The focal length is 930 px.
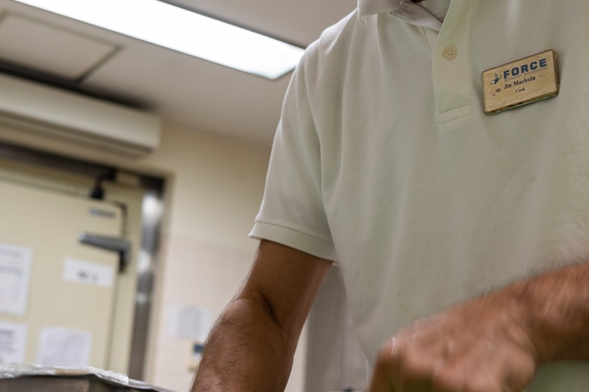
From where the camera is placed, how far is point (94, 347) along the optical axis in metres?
5.30

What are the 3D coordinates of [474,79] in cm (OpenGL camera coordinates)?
(25, 16, -130)

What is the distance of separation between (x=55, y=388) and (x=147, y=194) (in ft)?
13.0

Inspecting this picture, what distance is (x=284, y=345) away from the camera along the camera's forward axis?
1578mm

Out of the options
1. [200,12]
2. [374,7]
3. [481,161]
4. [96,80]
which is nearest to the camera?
[481,161]

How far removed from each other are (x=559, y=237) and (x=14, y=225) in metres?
4.40

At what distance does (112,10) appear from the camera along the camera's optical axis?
411 centimetres

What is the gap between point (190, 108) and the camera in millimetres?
5298

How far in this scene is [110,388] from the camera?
168 cm

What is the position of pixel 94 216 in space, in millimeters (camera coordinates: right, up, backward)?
(-1170, -119, -5391)

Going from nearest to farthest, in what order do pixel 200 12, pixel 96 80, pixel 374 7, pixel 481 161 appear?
1. pixel 481 161
2. pixel 374 7
3. pixel 200 12
4. pixel 96 80

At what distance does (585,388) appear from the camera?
113 centimetres

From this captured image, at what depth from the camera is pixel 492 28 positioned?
51.2 inches

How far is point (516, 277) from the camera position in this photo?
1.21 metres

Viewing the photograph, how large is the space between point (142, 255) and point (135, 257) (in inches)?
1.9

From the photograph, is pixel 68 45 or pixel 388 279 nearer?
pixel 388 279

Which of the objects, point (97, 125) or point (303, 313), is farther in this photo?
point (97, 125)

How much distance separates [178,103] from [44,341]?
1.51 metres

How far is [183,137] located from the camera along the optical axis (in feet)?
18.4

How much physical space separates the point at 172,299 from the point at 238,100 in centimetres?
122

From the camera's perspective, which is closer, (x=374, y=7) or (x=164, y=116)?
(x=374, y=7)

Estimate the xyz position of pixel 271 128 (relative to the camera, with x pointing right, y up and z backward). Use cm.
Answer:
(-14, 41, -555)

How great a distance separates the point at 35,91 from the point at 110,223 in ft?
3.28
